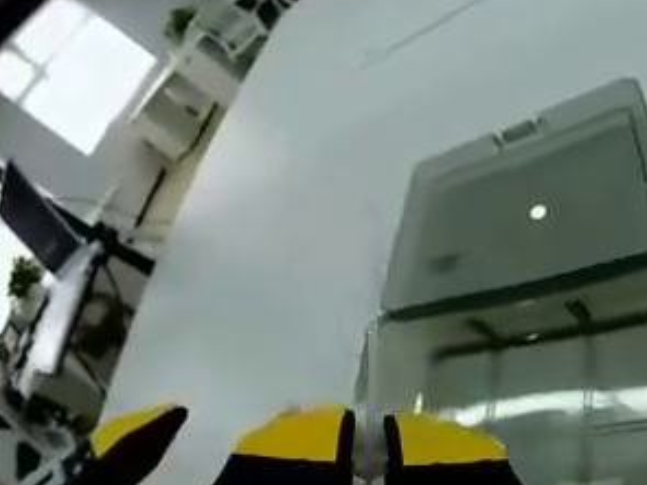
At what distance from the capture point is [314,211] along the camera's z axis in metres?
0.460

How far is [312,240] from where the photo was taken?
0.436m

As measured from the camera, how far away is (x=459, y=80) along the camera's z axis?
15.08 inches

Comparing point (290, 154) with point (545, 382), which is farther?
point (290, 154)

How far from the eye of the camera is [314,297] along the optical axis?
386 millimetres

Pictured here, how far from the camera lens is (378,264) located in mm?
344

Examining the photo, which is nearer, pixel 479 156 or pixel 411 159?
pixel 479 156

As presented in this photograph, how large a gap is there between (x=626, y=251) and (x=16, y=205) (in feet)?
3.342

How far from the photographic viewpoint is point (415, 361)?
0.261 meters

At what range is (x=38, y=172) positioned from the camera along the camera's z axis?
4.104m

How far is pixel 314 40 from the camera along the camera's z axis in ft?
2.611

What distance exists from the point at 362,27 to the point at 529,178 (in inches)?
19.62

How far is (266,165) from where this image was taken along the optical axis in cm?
63.0

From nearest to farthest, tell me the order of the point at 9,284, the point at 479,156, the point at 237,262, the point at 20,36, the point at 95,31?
the point at 479,156 → the point at 237,262 → the point at 9,284 → the point at 20,36 → the point at 95,31

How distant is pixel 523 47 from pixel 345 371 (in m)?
0.294

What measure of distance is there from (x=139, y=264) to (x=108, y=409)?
1.362 feet

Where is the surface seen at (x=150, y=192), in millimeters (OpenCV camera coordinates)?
(-1887, -516, 4773)

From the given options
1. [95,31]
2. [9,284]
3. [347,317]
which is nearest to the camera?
[347,317]

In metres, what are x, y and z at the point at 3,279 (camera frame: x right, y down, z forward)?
(-3.088, 0.423, 3.686)

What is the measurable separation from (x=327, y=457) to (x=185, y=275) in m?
0.605

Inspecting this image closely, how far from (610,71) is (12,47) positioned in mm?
5626

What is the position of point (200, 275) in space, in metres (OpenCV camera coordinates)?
(-0.166, 0.046, 0.612)

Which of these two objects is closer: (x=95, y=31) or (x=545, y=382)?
(x=545, y=382)
